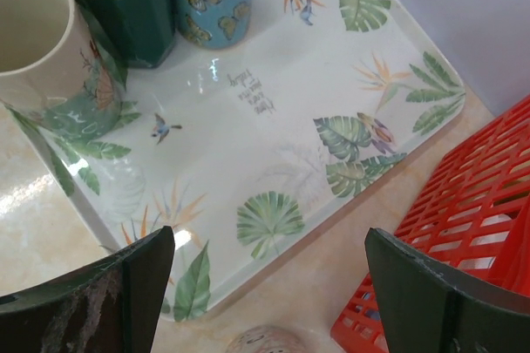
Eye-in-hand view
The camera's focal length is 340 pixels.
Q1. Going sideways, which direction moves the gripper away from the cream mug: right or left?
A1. Right.

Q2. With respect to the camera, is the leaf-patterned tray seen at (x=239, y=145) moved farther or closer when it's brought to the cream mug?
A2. Closer.

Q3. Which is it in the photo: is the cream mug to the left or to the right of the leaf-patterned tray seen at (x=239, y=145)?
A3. Left.

